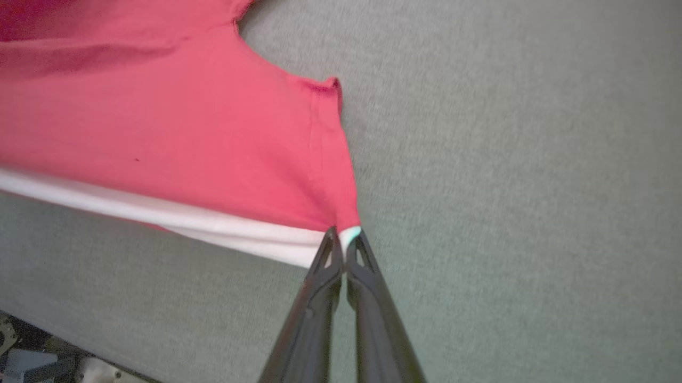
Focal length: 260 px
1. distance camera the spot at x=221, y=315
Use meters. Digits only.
0.188
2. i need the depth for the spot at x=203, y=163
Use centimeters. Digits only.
17.5
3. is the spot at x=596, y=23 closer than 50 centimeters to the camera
Yes
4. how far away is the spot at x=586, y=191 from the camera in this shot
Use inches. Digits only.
7.6
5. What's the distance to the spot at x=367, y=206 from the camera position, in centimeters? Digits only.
19.0
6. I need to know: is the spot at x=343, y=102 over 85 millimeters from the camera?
Yes
